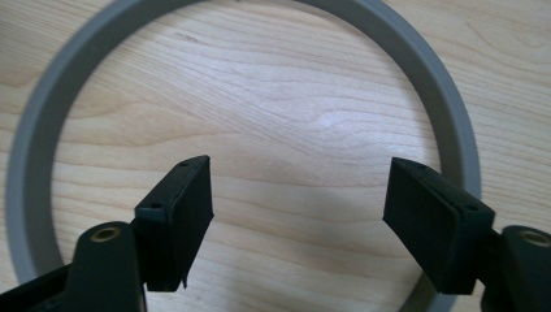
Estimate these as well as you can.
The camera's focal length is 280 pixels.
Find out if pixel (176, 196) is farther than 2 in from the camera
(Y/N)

Y

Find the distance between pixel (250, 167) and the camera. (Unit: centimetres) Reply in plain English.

Along the camera's viewing axis, pixel (250, 167) is 13.8 cm out.

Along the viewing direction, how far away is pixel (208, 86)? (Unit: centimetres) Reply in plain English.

From the lens, pixel (208, 86) is about 14.7 cm away.

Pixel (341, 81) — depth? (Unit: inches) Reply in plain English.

The estimated depth of pixel (341, 81) from the camera is 5.7 in.

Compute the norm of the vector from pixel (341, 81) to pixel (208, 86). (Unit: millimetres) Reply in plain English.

The estimated distance from pixel (208, 86) to pixel (341, 81) is 69 mm.

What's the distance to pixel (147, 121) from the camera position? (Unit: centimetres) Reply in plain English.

From the viewpoint of this photo, pixel (147, 121) is 14.4 cm away.

